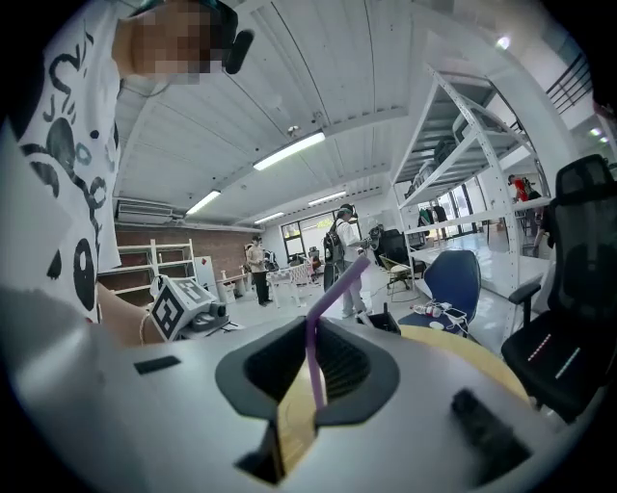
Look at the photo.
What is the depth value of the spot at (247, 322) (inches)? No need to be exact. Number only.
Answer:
101
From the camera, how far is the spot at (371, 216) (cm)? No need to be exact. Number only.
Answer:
460
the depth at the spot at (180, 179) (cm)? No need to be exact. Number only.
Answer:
218
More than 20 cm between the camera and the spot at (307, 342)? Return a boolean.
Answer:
false
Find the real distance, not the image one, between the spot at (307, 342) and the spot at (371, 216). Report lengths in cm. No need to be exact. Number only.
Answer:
506
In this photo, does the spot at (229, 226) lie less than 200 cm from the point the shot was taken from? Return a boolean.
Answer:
false
